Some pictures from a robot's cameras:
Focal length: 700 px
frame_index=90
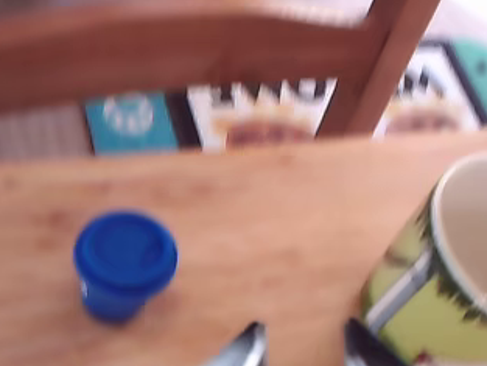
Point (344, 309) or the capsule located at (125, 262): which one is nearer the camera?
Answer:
The capsule located at (125, 262) is closer to the camera.
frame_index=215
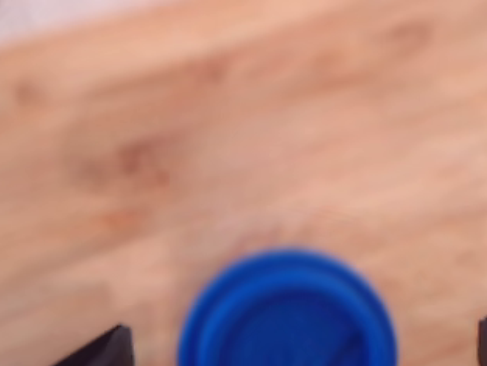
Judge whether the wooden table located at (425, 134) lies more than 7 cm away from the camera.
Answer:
yes
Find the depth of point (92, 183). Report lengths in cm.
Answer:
Its depth is about 14.9 cm.
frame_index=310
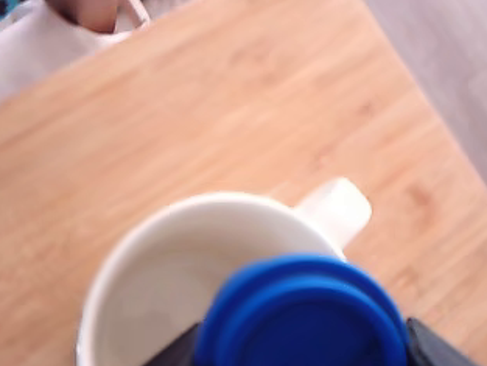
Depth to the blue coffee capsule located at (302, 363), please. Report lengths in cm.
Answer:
Roughly 11.3 cm from the viewpoint.
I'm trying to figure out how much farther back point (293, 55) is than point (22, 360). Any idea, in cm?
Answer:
About 4.9 cm further away.
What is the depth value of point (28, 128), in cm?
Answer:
The camera is 26.4 cm from point (28, 128).
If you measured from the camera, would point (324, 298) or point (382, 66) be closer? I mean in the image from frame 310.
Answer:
Point (324, 298).
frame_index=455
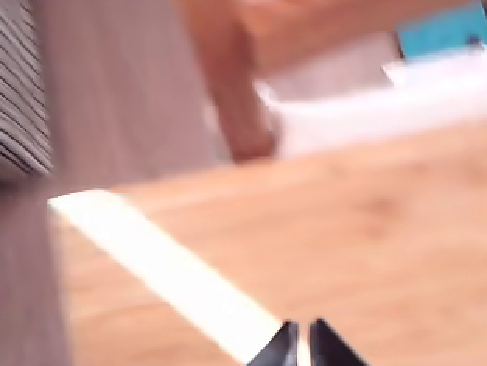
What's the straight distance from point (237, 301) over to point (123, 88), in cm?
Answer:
That's roughly 88.9 cm.
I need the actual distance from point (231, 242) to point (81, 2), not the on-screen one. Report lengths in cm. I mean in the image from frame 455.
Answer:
I get 96.4 cm.
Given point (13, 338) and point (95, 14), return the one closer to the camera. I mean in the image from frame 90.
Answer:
Pretty sure it's point (13, 338).
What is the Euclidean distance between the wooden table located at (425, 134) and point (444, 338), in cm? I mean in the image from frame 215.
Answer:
4.7 cm or so.
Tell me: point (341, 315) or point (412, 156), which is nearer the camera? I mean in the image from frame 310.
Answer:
Point (341, 315) is the nearer one.
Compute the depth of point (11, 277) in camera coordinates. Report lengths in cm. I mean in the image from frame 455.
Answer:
Depth: 108.9 cm.
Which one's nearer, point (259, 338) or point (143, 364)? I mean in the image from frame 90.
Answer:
That would be point (259, 338).
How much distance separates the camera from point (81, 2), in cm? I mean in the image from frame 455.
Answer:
Its depth is about 118.4 cm.
